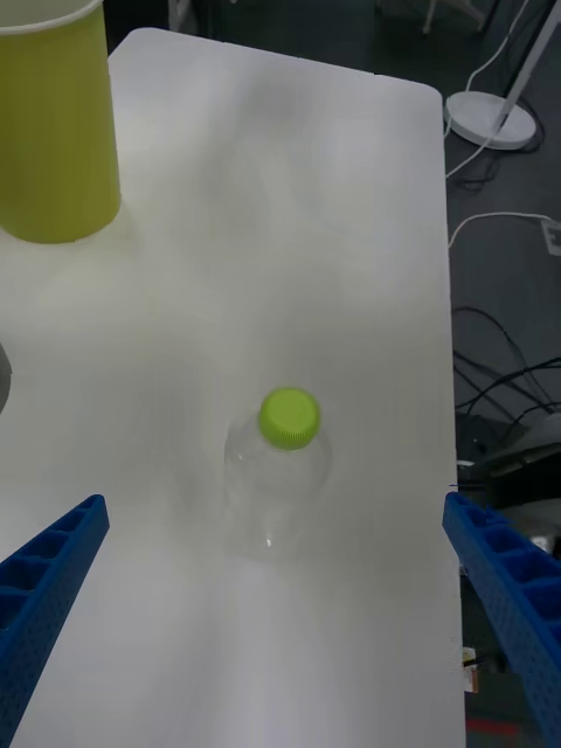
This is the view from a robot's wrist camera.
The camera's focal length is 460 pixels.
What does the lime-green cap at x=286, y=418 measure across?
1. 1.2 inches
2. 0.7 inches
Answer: 1.
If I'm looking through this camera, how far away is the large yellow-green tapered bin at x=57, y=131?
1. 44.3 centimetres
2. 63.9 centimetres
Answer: 1.
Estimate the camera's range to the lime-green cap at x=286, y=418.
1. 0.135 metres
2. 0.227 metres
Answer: 2.
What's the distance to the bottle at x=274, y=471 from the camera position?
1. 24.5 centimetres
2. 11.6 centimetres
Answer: 1.
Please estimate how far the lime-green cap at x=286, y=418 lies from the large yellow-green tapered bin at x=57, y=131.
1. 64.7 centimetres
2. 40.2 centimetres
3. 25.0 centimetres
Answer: 2.
